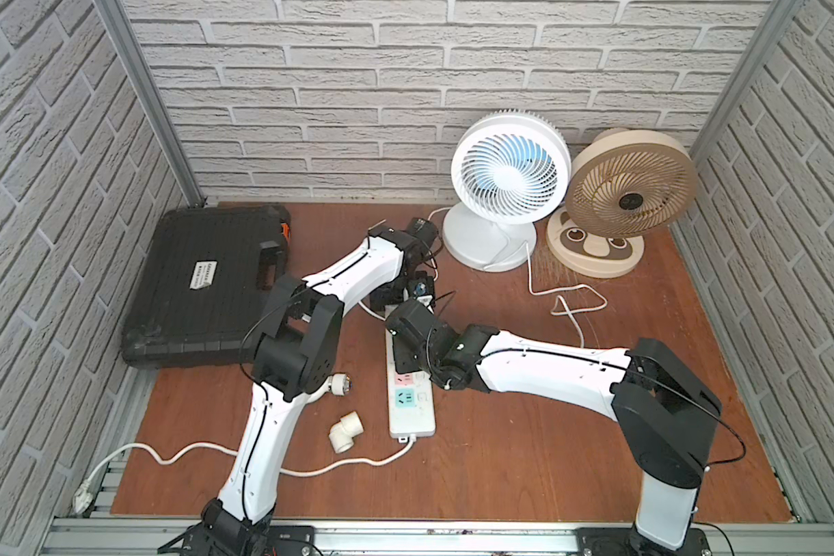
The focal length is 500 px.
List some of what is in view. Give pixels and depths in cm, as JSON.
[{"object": "white pipe elbow fitting", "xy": [343, 434], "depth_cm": 84.5}, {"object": "beige bear desk fan", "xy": [625, 188], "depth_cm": 92.3}, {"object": "black plastic tool case", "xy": [209, 280], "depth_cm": 98.5}, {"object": "white desk fan", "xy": [509, 168], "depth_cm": 90.8}]
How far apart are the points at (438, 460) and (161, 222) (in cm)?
76.3
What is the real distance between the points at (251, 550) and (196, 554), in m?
0.157
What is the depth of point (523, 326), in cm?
101.7
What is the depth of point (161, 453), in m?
0.849
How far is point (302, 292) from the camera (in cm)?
62.0
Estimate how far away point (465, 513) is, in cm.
79.6
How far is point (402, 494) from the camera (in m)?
0.812
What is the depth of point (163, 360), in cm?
91.2
